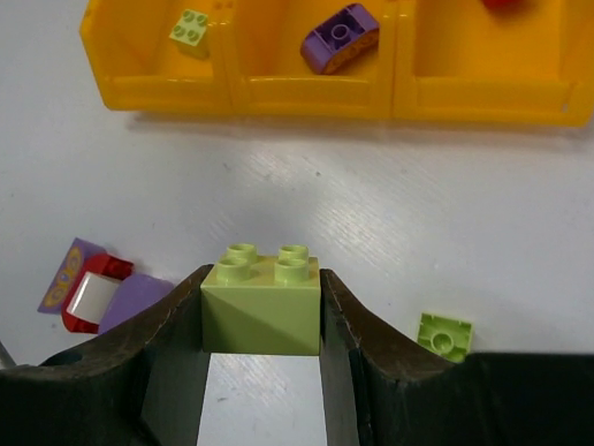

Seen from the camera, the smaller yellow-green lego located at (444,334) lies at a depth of 278 millimetres.
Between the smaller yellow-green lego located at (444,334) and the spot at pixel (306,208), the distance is 131 millimetres.
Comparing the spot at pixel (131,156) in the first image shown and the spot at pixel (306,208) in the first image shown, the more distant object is the spot at pixel (131,156) in the first image shown.
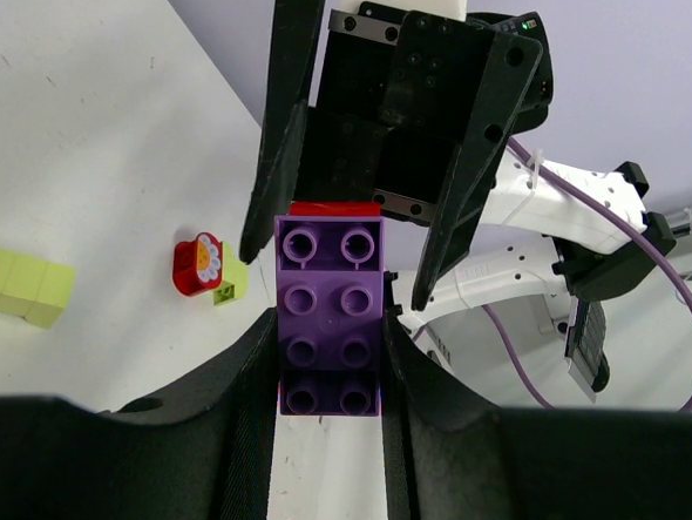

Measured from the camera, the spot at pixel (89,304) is 382 millimetres away.
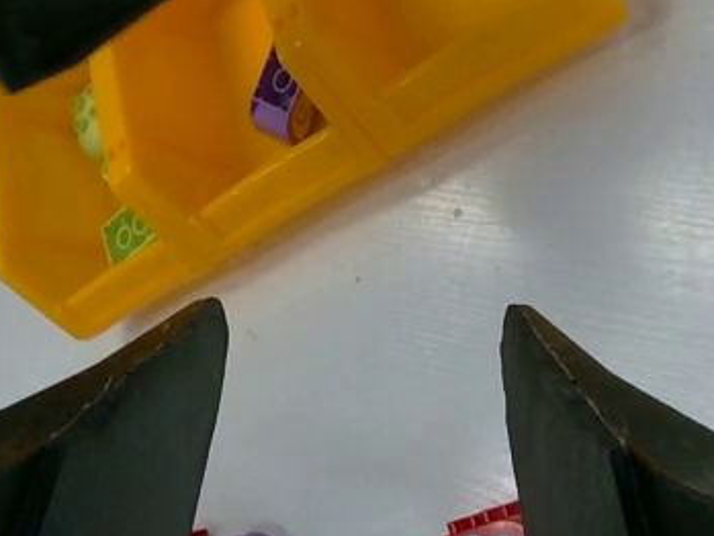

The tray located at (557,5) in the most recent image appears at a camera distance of 304 millimetres.
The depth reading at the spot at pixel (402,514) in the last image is 374 millimetres.
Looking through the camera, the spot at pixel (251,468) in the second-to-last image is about 100 millimetres away.
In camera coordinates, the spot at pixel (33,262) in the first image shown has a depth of 391 millimetres.
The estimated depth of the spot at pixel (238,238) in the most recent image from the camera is 414 millimetres.
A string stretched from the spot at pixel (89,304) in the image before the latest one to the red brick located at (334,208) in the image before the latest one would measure 326 millimetres.
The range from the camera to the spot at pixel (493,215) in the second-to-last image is 389 millimetres.
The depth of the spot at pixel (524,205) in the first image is 305 millimetres.
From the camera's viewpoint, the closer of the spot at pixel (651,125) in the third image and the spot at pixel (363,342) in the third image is the spot at pixel (651,125) in the third image.
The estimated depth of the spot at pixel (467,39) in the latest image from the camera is 322 millimetres.
